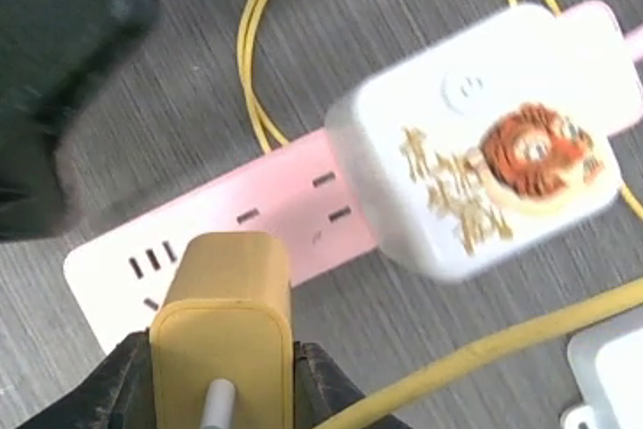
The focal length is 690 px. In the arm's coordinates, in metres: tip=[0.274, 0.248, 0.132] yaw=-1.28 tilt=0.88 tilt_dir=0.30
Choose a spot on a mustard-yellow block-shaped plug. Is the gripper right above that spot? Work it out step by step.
Mustard-yellow block-shaped plug: at (222, 317)
Going straight down, the gripper lands at: (228, 354)
Gap right in the picture ≈ 0.000 m
Gap up in the picture ≈ 0.009 m
Picture right, in the arm's axes = (cos(yaw), sin(yaw)) = (cos(-1.28), sin(-1.28)) = (0.287, -0.958)
Picture up, in the arm's axes = (-sin(yaw), cos(yaw)) = (0.958, 0.287)
Move = gap right × picture right + gap up × picture up = 0.000 × (0.287, -0.958) + 0.009 × (0.958, 0.287) = (0.009, 0.003) m
Goal = tip + move = (0.274, 0.248) + (0.009, 0.003) = (0.283, 0.251) m
Distance to move = √(0.009² + 0.003²) = 0.009 m
Lined up (within 0.02 m)? 0.009 < 0.02, so yes
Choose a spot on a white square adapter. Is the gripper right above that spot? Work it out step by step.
White square adapter: at (485, 141)
Going straight down, the gripper lands at: (228, 354)
Gap right in the picture ≈ 0.062 m
Gap up in the picture ≈ 0.051 m
Picture right, in the arm's axes = (cos(yaw), sin(yaw)) = (cos(-1.28), sin(-1.28)) = (0.287, -0.958)
Picture up, in the arm's axes = (-sin(yaw), cos(yaw)) = (0.958, 0.287)
Move = gap right × picture right + gap up × picture up = 0.062 × (0.287, -0.958) + 0.051 × (0.958, 0.287) = (0.067, -0.045) m
Goal = tip + move = (0.274, 0.248) + (0.067, -0.045) = (0.341, 0.203) m
Distance to move = √(0.067² + (-0.045)²) = 0.081 m
Lined up (within 0.02 m)? 0.081 ≥ 0.02, so no
